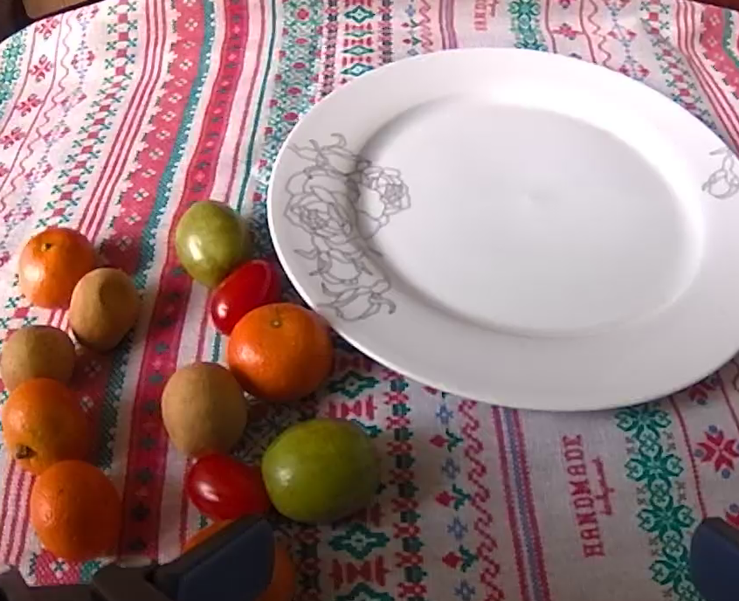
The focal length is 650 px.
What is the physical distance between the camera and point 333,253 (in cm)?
23.4

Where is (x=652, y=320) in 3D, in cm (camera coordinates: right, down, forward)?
(10.1, 0.6, 21.8)

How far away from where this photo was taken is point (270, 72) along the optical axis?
32.8 cm

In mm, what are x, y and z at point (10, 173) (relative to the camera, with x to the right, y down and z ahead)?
(-192, -71, 304)

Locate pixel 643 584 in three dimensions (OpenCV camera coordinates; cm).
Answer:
(7.8, 8.3, 16.5)

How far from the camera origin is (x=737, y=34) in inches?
13.69

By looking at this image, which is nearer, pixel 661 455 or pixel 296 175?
pixel 661 455

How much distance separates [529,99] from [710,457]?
19.2 centimetres

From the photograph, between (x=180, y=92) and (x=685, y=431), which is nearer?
(x=685, y=431)

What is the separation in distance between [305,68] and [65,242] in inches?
6.28

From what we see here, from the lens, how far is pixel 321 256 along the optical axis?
9.12 inches

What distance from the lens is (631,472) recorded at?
188 millimetres

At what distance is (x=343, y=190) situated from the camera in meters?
0.258

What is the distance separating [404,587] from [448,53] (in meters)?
0.250

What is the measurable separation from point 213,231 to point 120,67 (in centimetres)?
18.3

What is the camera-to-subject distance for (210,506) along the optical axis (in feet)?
0.588

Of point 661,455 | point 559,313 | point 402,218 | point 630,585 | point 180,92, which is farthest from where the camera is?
point 180,92

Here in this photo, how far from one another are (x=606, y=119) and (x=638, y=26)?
10.5cm

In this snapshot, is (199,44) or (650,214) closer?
(650,214)

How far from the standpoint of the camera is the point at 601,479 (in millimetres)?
188

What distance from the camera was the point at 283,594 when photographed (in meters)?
0.158

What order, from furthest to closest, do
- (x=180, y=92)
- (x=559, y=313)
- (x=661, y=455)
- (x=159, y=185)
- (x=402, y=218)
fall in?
1. (x=180, y=92)
2. (x=159, y=185)
3. (x=402, y=218)
4. (x=559, y=313)
5. (x=661, y=455)

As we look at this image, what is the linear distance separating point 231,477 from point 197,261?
3.34 inches
